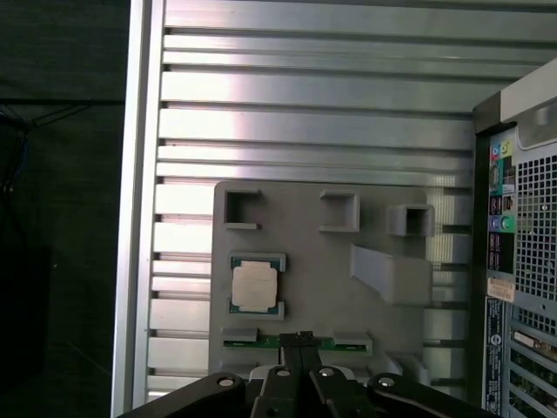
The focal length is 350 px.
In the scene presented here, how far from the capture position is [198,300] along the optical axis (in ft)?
1.172

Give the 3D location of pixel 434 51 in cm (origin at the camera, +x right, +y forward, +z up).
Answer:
(16.8, 36.4, 17.1)

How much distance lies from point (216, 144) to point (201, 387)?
29.4 centimetres

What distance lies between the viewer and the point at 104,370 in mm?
1189

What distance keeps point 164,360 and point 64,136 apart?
3.814ft

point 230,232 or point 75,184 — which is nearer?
point 230,232

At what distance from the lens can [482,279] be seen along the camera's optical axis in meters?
0.340

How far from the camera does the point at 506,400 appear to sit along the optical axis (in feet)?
1.091

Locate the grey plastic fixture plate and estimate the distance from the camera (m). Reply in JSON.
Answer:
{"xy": [349, 305], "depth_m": 0.350}

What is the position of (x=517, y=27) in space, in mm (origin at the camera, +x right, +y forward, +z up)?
(256, 364, 197)

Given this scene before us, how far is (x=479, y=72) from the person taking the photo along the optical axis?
363 mm

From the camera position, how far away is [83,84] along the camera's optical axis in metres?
1.238

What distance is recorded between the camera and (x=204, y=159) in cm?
36.3

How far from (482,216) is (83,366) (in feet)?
4.365

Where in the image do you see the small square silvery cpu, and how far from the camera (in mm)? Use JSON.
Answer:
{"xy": [256, 286], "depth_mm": 336}

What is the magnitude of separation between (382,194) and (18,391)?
1.460 metres

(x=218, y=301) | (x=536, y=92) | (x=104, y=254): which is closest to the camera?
(x=536, y=92)

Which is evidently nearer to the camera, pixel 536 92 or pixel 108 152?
pixel 536 92

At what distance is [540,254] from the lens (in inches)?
10.80
